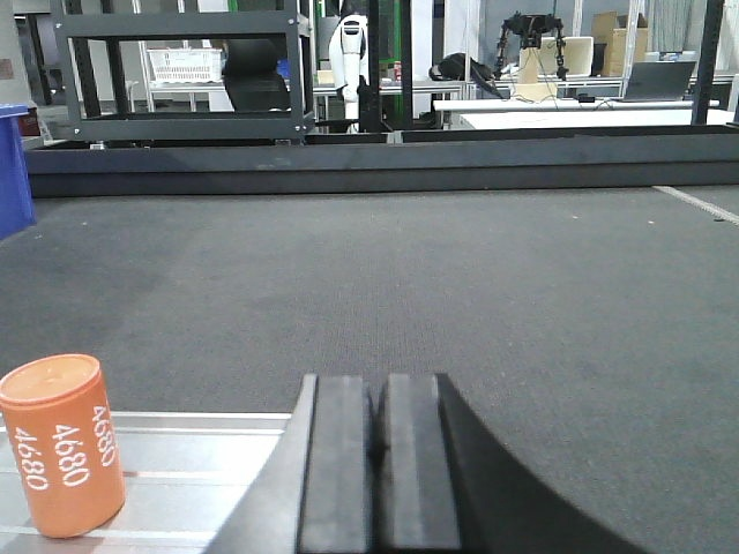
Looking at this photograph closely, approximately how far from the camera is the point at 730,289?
1.804 feet

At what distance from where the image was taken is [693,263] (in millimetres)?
615

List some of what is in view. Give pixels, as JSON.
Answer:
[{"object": "laptop", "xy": [658, 79]}]

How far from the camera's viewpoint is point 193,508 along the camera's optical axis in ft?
1.002

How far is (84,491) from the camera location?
0.937 ft

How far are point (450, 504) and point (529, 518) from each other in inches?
0.43

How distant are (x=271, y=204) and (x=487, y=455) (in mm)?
848

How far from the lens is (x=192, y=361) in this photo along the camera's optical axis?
456 millimetres

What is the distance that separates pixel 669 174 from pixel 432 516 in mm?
1001

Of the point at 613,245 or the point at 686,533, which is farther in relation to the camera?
the point at 613,245

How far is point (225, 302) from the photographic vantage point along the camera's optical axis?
1.832 feet

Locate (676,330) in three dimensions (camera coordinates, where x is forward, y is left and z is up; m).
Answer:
(0.475, -0.254, -0.061)

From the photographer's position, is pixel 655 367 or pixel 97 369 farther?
pixel 655 367

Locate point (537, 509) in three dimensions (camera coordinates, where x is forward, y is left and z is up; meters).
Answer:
(0.071, -0.021, -0.031)

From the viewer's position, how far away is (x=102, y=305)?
1.837 ft

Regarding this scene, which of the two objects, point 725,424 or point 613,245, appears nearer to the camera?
point 725,424

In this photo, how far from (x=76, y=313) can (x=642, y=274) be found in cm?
56.1

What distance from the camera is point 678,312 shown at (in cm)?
51.0
